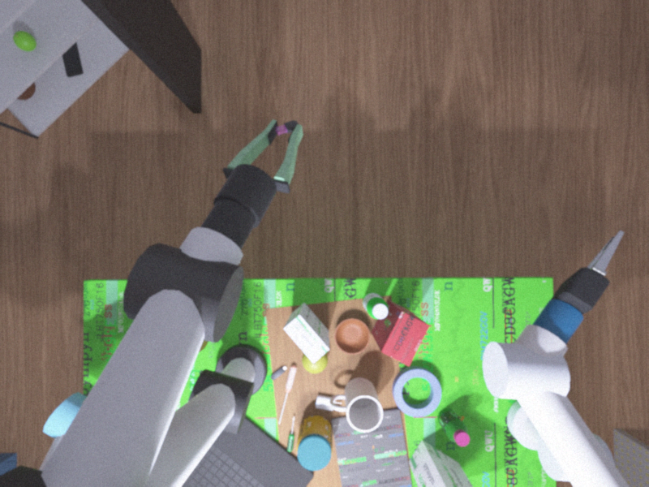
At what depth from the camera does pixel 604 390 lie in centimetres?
154.1

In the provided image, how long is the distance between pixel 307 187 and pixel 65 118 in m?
1.12

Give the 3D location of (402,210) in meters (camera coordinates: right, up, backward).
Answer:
(0.348, 0.146, -1.556)

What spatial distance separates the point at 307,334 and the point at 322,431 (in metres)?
0.25

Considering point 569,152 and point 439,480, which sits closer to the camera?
point 439,480

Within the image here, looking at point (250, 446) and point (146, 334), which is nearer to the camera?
point (146, 334)

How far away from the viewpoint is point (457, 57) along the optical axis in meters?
1.56

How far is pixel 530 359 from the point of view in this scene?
1.790ft

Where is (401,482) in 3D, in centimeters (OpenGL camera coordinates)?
(18.6, -57.5, -84.3)

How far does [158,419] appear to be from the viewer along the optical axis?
0.946ft

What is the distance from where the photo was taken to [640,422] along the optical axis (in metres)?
1.54

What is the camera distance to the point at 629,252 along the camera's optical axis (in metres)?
1.55

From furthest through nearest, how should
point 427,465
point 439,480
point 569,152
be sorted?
1. point 569,152
2. point 427,465
3. point 439,480

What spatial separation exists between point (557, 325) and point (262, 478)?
2.412 ft

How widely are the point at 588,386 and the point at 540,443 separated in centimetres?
109.2

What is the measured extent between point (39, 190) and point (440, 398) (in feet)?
5.96

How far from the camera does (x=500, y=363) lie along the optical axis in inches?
22.13

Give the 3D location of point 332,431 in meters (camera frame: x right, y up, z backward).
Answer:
(0.019, -0.454, -0.847)

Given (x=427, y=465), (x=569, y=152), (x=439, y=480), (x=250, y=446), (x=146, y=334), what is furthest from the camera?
(x=569, y=152)

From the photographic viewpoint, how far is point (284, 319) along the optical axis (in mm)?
860

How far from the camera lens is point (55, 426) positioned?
0.66 metres

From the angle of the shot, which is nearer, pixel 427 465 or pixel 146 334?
pixel 146 334

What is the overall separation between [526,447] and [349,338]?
1.667ft
